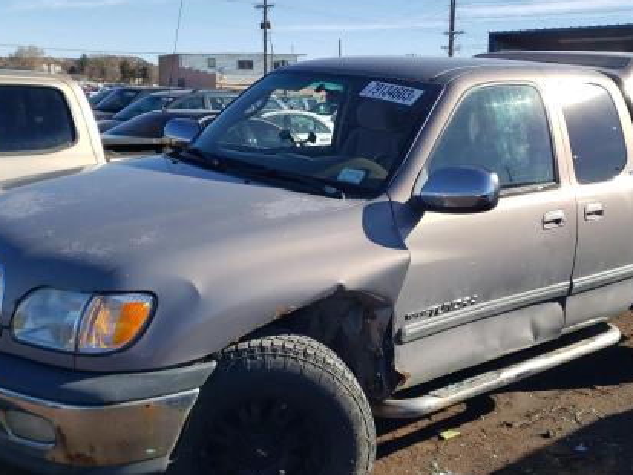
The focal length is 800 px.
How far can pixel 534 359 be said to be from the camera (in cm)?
414

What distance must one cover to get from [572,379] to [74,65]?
7894 cm

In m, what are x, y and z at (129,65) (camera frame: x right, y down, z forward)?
(-16.81, -15.54, 74.88)

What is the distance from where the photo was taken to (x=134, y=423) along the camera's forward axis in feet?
8.65

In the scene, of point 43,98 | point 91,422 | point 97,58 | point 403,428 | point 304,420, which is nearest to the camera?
point 91,422

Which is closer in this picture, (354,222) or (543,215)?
(354,222)

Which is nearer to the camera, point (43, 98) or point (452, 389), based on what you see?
point (452, 389)

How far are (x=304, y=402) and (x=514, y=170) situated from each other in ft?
5.41

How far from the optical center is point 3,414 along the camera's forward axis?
2.70m

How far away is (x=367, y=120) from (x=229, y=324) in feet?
4.69

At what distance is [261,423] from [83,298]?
2.73 ft

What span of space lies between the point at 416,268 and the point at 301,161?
0.83 m

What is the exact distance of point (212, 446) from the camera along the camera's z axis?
2.99 m

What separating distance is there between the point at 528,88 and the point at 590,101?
1.73ft

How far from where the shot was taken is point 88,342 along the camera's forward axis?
2632 millimetres

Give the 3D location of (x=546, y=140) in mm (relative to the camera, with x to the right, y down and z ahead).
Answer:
(1170, -496, 4043)

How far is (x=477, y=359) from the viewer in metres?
3.74

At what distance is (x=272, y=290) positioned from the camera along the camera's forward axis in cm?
290

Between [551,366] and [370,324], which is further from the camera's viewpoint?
[551,366]

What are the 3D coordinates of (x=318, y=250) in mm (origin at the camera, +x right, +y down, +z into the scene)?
(7, 50, 3053)

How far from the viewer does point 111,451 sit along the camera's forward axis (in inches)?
104

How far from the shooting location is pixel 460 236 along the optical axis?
3493mm

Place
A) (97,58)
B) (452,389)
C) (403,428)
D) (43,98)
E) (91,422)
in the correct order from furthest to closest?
(97,58)
(43,98)
(403,428)
(452,389)
(91,422)
